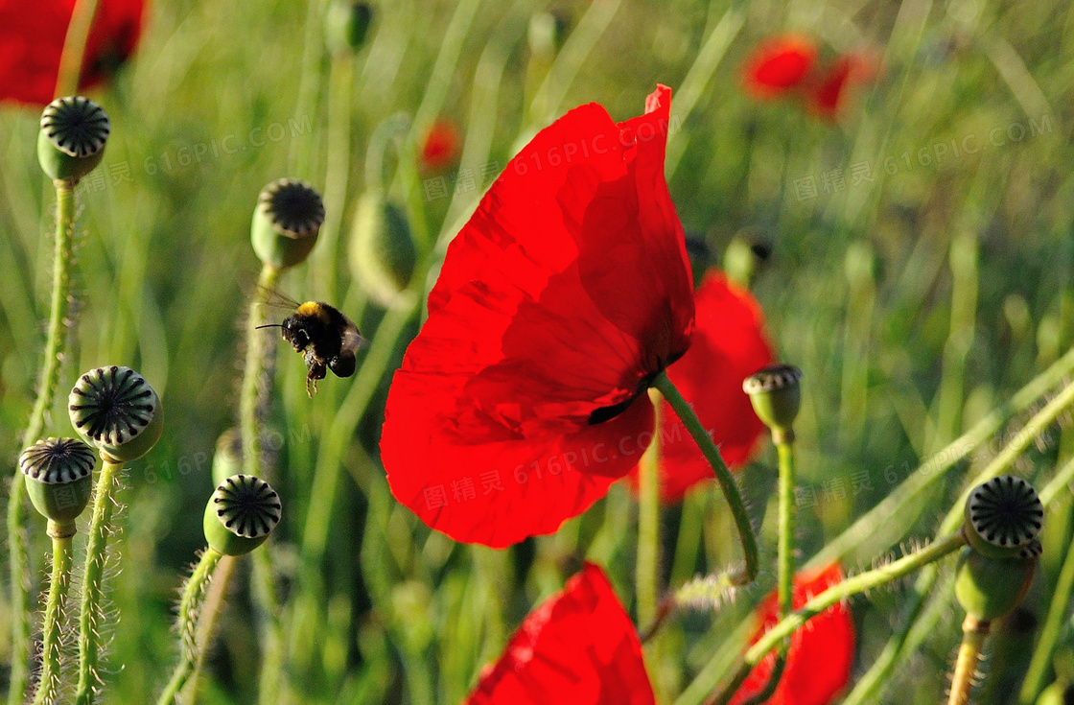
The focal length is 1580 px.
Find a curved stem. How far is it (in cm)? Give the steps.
Position in the image: (719, 475)
Edge pixels: (664, 372), (757, 576)
Size in the image = √((757 − 664)² + (576 − 372)²) = 224 px
Real size ≈ 3.1 cm
Distance from the camera = focal length × real size ÷ size in the image = 1580 × 3.1 ÷ 224 = 21.9 cm
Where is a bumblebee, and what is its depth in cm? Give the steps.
Position in the image: (321, 340)
Edge pixels: (298, 304), (346, 376)
Size in the image = √((346 − 298)² + (376 − 304)²) = 87 px
Real size ≈ 1.4 cm
Distance from the camera = focal length × real size ÷ size in the image = 1580 × 1.4 ÷ 87 = 25.4 cm
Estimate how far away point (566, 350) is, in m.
0.23
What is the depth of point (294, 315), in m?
0.26
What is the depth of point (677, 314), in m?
0.24
